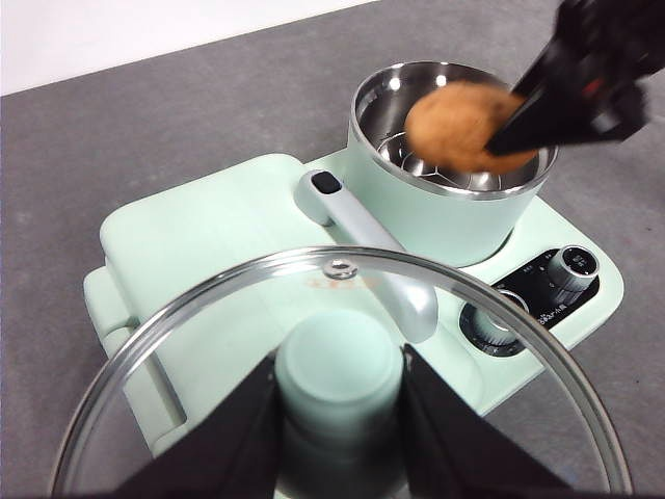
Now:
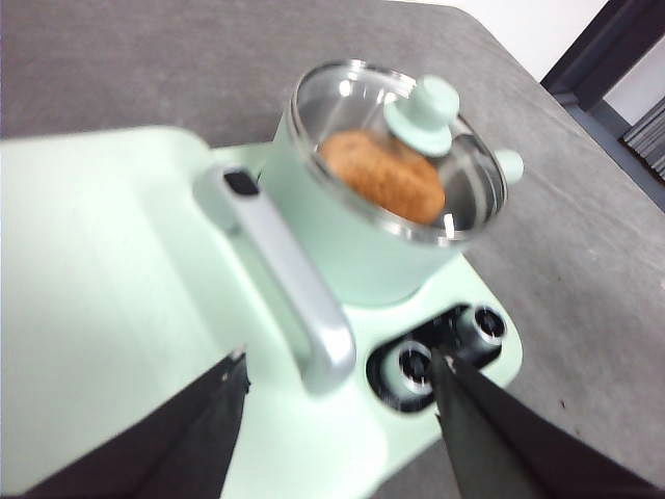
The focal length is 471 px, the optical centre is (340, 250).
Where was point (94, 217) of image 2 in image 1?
[229, 233]
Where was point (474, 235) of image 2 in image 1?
[535, 183]
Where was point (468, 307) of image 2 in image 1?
[556, 249]
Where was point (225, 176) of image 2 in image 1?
[314, 181]
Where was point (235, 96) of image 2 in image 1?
[320, 114]
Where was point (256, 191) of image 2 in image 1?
[338, 189]
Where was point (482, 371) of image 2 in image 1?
[579, 307]
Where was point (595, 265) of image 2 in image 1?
out of view
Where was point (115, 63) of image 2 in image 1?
[224, 114]
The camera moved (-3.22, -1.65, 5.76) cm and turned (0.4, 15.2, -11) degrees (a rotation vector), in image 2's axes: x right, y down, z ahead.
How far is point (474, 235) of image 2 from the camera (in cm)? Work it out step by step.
Same point in image 1: (535, 183)
Lens distortion: small
Without the rotation = (535, 183) rotated by (-0.4, -15.2, 11) degrees = (409, 215)
Shift in x = 409 - 474 = -65 px
Pixels from centre = 409 - 340 = 69 px
Depth = (focal length · move right - pixels from centre · move ahead) / shift = (471 · (-3.22) - 69 · 5.76) / (-65) = (-1516.62 - 397.44) / (-65) = -1914.06 / (-65) = 29.4 cm
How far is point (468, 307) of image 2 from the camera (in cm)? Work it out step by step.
Same point in image 1: (556, 249)
Lens distortion: small
Without the rotation = (556, 249) rotated by (-0.4, -15.2, 11) degrees = (415, 279)
Shift in x = 415 - 468 = -53 px
Pixels from centre = 415 - 340 = 75 px
Depth = (focal length · move right - pixels from centre · move ahead) / shift = (471 · (-3.22) - 75 · 5.76) / (-53) = (-1516.62 - 432) / (-53) = -1948.62 / (-53) = 36.8 cm
